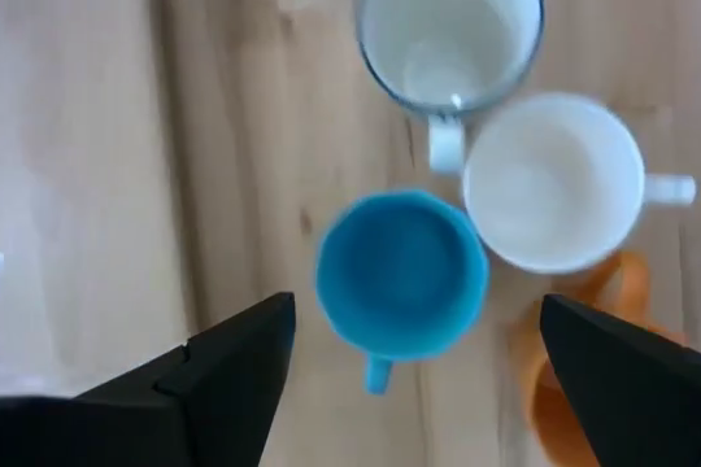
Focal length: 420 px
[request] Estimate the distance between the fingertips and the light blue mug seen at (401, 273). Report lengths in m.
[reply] ~0.191m
